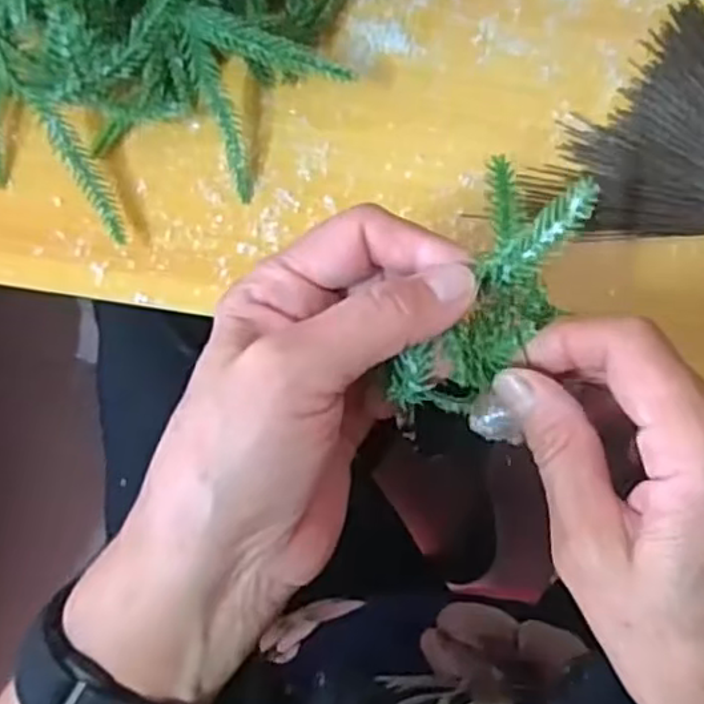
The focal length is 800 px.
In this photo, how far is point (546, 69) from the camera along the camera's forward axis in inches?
13.68

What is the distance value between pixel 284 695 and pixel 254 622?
0.090ft

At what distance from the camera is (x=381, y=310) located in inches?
8.66

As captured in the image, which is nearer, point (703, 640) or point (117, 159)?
point (703, 640)

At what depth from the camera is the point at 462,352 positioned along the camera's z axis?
244 millimetres

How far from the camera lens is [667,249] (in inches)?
13.11

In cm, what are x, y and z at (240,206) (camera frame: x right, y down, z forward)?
(-4.8, -6.6, 37.5)

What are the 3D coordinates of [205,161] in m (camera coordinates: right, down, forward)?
(-0.063, -0.087, 0.379)

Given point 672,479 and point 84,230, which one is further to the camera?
point 84,230

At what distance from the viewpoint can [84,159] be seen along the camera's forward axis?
0.378 meters

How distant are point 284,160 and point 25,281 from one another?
0.426 feet

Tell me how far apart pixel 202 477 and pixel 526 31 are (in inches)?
9.81

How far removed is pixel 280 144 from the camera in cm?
37.3

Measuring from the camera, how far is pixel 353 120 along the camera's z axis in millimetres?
367

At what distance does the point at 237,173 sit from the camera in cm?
37.1

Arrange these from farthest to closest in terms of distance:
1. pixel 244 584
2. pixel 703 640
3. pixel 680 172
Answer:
pixel 680 172 > pixel 244 584 > pixel 703 640

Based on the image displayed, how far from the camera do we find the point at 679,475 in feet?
0.644

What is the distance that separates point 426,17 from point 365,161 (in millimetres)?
72

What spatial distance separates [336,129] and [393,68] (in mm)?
38

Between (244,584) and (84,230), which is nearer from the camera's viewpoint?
(244,584)

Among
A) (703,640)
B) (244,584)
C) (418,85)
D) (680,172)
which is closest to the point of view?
(703,640)

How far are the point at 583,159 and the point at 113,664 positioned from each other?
0.259m

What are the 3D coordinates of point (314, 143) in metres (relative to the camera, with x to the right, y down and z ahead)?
(-0.015, -0.095, 0.369)
